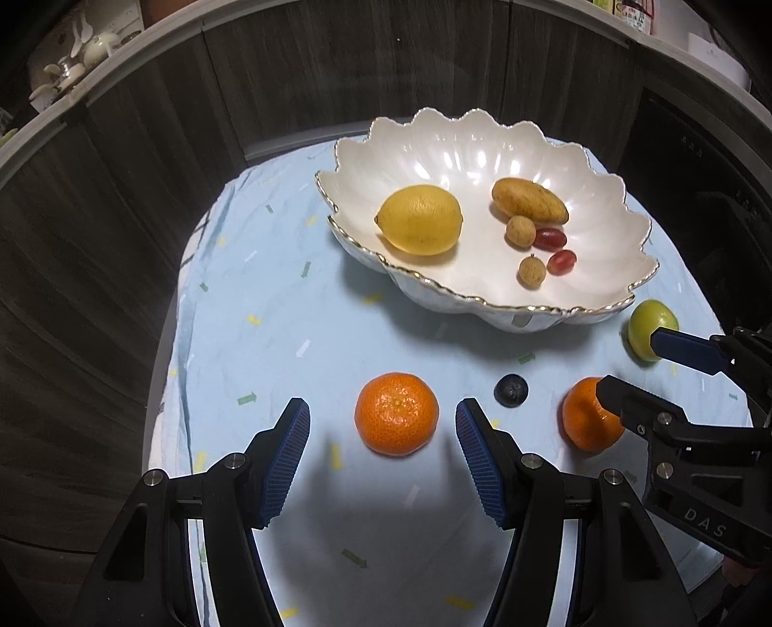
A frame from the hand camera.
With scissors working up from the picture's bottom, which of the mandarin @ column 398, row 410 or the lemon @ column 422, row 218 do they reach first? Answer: the mandarin
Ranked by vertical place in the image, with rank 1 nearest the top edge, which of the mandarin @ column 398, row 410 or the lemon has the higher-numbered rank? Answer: the mandarin
